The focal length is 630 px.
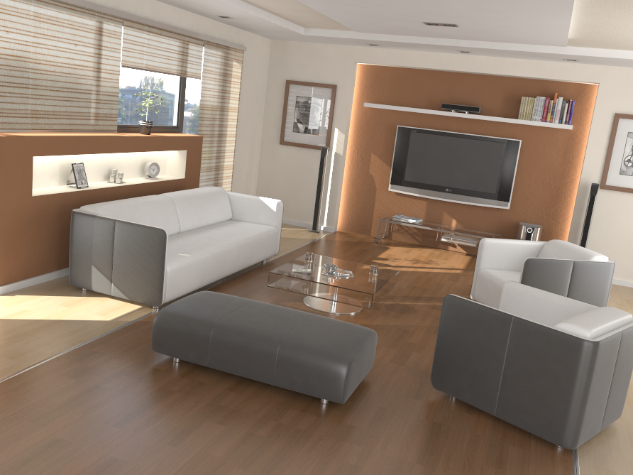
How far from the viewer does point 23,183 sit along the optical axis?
4824 mm

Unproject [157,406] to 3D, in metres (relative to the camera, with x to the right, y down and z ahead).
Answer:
(-0.86, 0.91, 3.38)

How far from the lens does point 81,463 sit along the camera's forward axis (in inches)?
110

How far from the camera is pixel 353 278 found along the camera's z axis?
5.29m

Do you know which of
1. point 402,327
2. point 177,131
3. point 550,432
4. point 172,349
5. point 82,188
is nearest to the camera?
point 550,432

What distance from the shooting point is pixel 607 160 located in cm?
742

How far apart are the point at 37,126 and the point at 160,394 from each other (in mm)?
2640

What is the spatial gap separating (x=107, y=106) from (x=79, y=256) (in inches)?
60.7

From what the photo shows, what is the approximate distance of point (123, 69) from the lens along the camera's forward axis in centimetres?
622

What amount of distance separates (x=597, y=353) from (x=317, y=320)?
1.62 m

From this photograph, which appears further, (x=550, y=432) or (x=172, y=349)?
(x=172, y=349)

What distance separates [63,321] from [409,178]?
5231 millimetres

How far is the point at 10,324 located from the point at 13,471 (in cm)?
180

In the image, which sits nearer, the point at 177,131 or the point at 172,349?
the point at 172,349

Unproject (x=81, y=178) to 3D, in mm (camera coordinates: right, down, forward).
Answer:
(-2091, -525, 5578)

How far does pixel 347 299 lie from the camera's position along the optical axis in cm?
510

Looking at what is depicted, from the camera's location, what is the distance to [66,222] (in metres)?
5.35

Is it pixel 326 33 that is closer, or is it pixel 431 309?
pixel 431 309

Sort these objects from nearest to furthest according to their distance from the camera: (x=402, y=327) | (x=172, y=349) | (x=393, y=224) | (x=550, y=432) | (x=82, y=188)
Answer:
(x=550, y=432) → (x=172, y=349) → (x=402, y=327) → (x=82, y=188) → (x=393, y=224)

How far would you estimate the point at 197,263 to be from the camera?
516 cm

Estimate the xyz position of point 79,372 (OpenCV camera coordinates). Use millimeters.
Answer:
(-1384, 789, 3665)

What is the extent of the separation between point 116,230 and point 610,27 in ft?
14.3

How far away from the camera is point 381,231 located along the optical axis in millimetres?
8789
